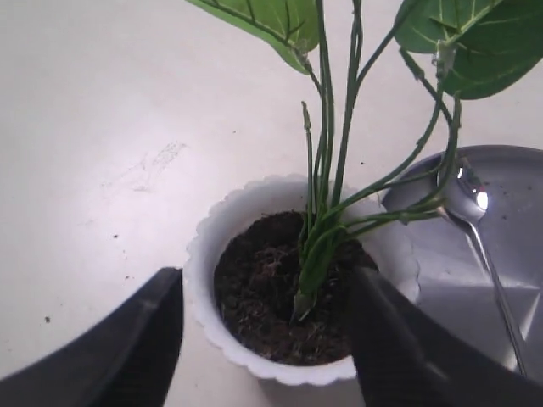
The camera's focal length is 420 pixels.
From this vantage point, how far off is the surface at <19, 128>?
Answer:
I'd estimate 437 mm.
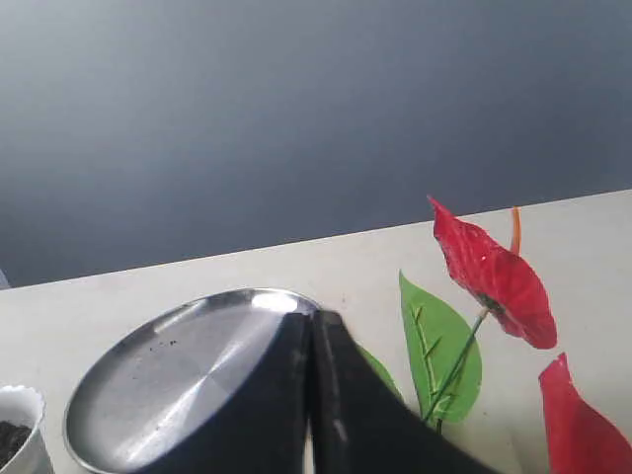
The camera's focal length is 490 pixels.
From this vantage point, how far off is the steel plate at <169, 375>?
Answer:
I'd estimate 470 mm.
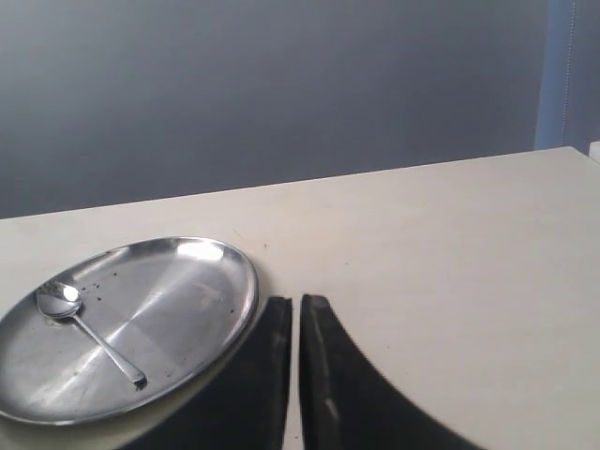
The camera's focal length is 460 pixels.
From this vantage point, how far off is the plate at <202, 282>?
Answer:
I'd estimate 469 mm.
